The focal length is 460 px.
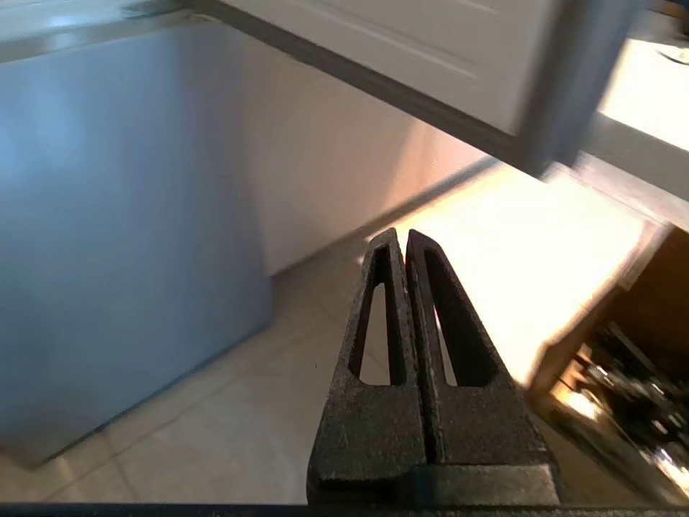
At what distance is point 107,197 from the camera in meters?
0.730

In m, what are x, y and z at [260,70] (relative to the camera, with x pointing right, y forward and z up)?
(-0.145, 0.805, 0.326)

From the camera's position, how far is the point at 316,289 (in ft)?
4.564

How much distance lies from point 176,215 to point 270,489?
0.600 m

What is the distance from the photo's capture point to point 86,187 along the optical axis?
70.3 centimetres

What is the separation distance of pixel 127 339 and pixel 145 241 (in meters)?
0.224

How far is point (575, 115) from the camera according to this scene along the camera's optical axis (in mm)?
370

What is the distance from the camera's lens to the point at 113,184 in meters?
0.726

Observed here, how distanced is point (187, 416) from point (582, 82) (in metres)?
1.061

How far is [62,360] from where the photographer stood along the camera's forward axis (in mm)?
847

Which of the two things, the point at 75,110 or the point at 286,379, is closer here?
the point at 75,110

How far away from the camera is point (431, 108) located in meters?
0.474

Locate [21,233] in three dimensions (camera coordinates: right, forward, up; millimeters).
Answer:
(-465, 680, 36)

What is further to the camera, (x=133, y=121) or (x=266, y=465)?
(x=266, y=465)

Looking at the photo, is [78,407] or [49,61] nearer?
[49,61]

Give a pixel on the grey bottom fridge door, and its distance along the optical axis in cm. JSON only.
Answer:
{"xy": [69, 215], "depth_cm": 70.8}

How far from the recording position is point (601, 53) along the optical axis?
332 mm

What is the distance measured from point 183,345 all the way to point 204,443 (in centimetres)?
23.1

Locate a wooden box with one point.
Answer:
(685,373)
